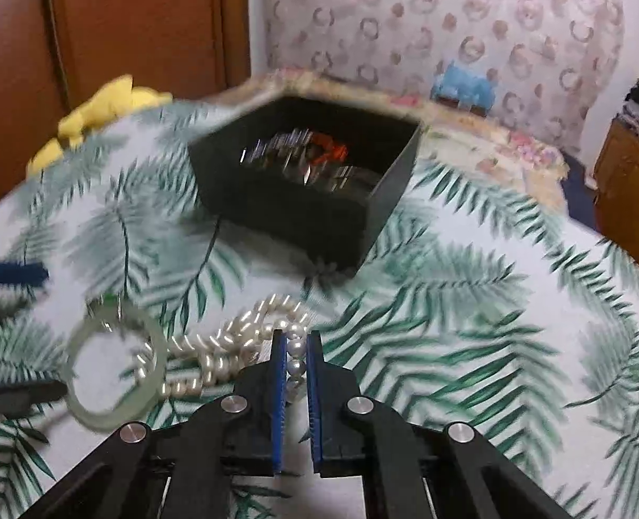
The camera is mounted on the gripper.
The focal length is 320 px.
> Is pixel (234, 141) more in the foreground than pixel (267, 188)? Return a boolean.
false
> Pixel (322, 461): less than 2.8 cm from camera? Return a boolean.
false
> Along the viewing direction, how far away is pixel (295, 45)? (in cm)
190.3 cm
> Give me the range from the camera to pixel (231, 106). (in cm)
101.9 cm
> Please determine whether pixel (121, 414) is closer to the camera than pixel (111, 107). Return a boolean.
true
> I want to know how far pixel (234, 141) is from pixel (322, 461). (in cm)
22.6 cm
